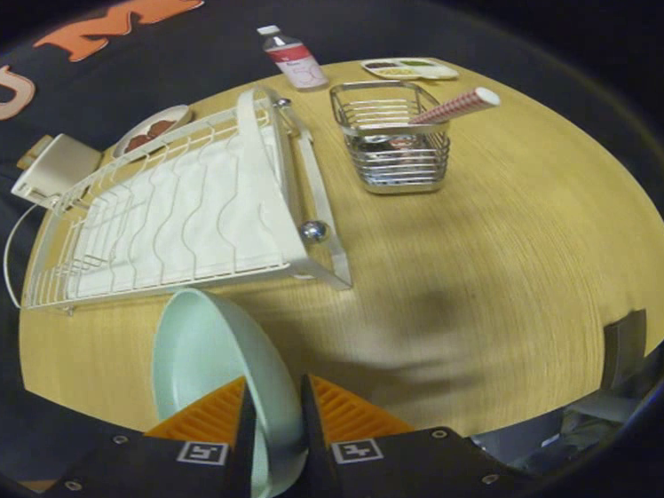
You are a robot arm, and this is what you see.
what is distance of point (438, 260) to the camera
Give it in inches. roughly 8.7 inches
Is it the light wood-grain tabletop at (507, 251) or point (78, 240) that's farther from the camera? point (78, 240)
how far apart the cream boxy appliance at (54, 168) and point (249, 217)
Give it in inches. roughly 19.1 inches
Is point (329, 266) farther from the camera than the cream boxy appliance at (54, 168), or is it the other way around? the cream boxy appliance at (54, 168)
Please report the distance between the lens and point (73, 308). Give it in inches. roughly 12.2 inches
